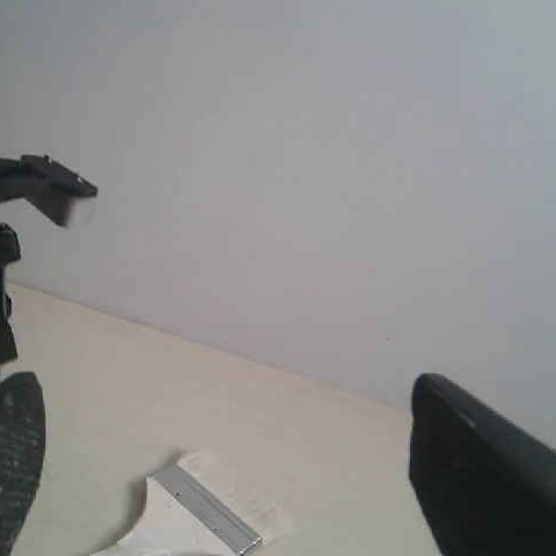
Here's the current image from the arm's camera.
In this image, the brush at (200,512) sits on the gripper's left.
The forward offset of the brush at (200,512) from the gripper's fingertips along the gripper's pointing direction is 251 millimetres.
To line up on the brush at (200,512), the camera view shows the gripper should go down.
